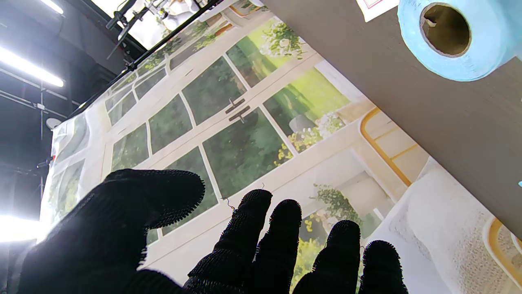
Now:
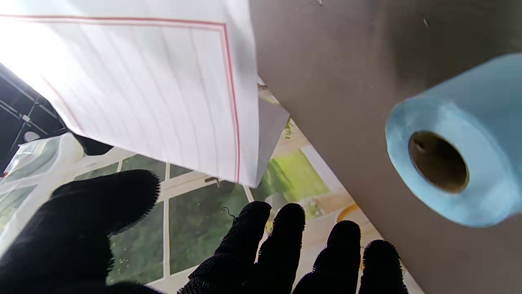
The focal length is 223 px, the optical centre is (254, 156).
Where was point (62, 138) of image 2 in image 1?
[86, 113]
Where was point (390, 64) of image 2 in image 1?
out of view
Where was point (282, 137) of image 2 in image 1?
[293, 59]
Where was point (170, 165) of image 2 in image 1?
[193, 114]
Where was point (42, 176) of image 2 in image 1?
[85, 151]
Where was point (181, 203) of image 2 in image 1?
[214, 143]
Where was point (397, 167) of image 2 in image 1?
[410, 48]
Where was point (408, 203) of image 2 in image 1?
[426, 90]
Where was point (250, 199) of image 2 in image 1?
[276, 127]
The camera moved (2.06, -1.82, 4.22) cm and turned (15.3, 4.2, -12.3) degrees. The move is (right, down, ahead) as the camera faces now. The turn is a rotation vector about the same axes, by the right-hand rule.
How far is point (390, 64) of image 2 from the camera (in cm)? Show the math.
Same point in image 1: out of view, so can't triangulate
Depth ≈ 22.1 cm
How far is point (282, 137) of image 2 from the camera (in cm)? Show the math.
Same point in image 1: (293, 59)
Lens distortion: small
Without the rotation = (293, 59) rotated by (-15.3, -4.2, 12.3) degrees = (286, 132)
Parallax in y = 132 - 137 = -5 px, too small to triangulate
Depth ≈ 67.2 cm
